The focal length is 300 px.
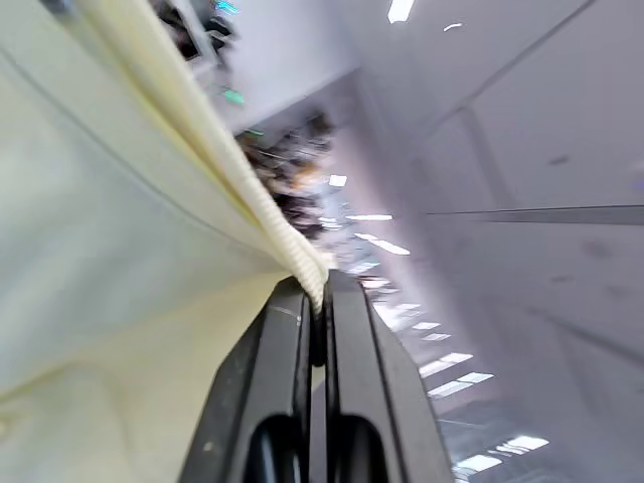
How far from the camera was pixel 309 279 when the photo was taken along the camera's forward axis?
0.081 m

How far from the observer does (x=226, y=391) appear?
0.060 m

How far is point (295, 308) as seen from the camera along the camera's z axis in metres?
0.074

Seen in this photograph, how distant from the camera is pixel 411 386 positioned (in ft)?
0.196

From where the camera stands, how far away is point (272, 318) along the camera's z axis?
7.2 centimetres

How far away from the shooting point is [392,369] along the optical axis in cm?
6.2

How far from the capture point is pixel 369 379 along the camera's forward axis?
60mm

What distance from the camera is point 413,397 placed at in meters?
0.058
